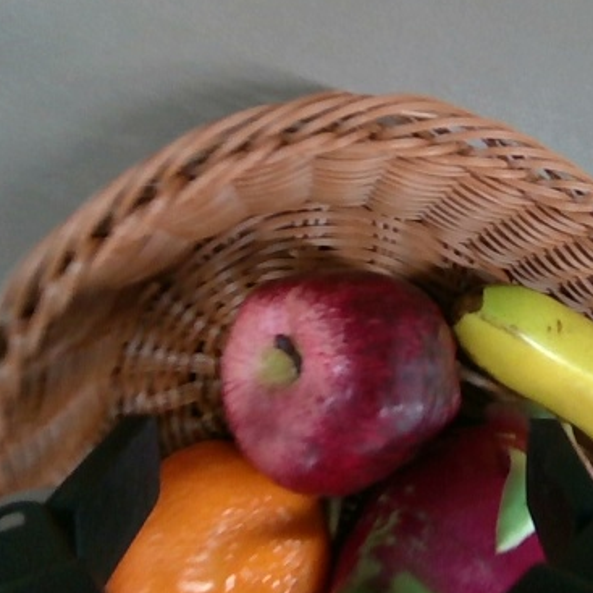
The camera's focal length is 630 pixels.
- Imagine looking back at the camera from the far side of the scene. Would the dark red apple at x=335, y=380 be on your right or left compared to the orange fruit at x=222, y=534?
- Left
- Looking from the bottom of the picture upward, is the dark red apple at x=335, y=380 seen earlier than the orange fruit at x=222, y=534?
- No
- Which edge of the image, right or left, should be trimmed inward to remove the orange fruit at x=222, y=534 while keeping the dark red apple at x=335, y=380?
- Left
